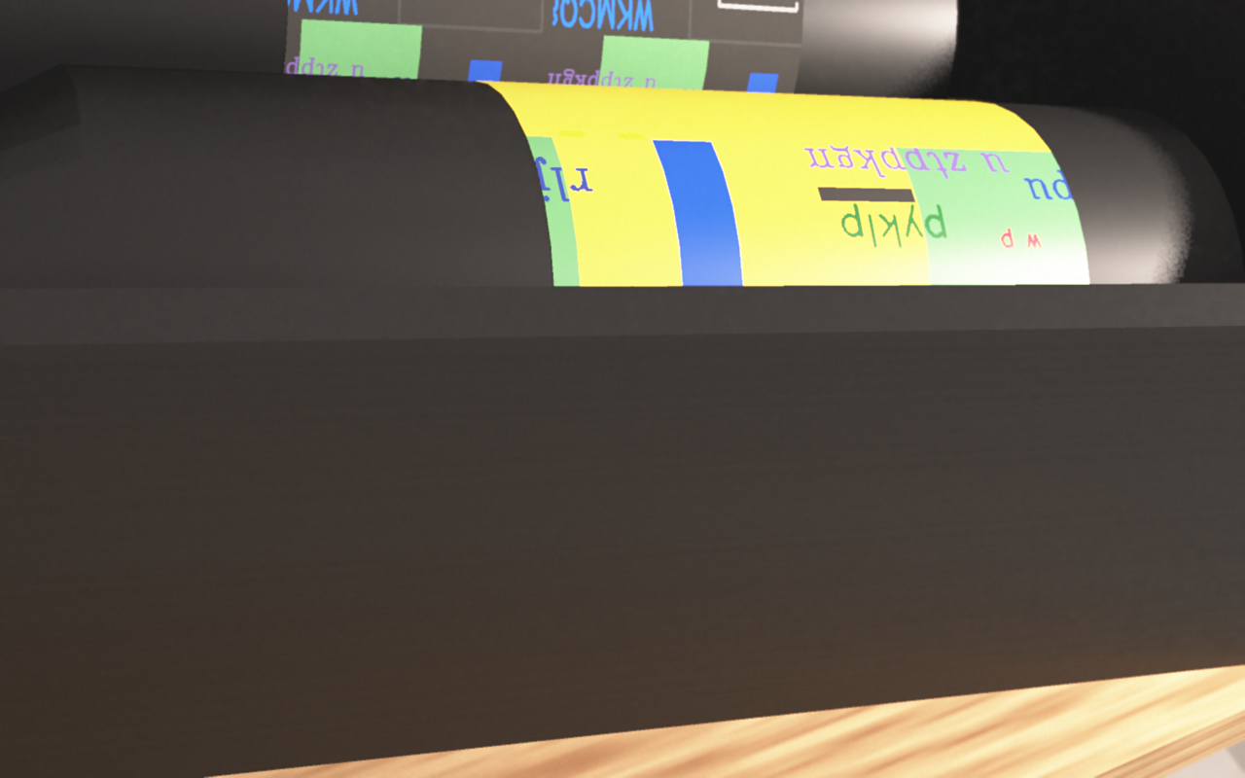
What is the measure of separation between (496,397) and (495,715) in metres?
0.098

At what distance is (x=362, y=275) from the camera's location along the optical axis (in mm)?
323

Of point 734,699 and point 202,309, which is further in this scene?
point 734,699

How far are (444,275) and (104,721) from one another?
0.308 ft

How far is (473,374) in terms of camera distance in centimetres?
27.6

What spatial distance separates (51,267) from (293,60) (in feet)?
0.298

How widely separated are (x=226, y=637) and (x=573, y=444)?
0.219 ft

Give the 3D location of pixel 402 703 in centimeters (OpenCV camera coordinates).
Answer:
(-4.0, 5.7, 34.6)

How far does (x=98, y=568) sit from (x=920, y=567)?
0.153 metres

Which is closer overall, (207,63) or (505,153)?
(505,153)

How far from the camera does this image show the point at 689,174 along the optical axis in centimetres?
35.4

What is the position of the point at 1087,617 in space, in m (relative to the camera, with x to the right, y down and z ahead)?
(0.097, 0.047, 0.400)

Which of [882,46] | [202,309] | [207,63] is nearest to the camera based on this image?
[202,309]

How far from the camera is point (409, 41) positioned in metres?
0.388

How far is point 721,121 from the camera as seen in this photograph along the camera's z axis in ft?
1.209

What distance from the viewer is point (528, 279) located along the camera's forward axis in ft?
1.098

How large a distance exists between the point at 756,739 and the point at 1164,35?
0.195 meters

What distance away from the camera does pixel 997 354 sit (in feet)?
1.022

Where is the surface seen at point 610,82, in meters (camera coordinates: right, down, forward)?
(-0.003, -0.065, 0.409)

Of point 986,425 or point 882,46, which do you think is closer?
point 986,425

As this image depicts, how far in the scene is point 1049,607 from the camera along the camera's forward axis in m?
0.391

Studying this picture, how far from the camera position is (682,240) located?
348mm

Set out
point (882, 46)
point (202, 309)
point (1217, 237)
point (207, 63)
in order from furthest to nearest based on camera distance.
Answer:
point (882, 46), point (1217, 237), point (207, 63), point (202, 309)
